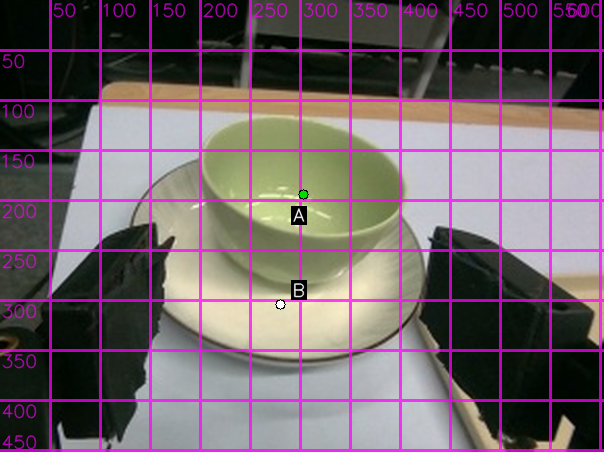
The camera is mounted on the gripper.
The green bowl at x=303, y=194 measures 11.3 centimetres across.
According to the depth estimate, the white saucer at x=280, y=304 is 26.8 centimetres from the camera.
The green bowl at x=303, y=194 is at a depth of 32.0 centimetres.
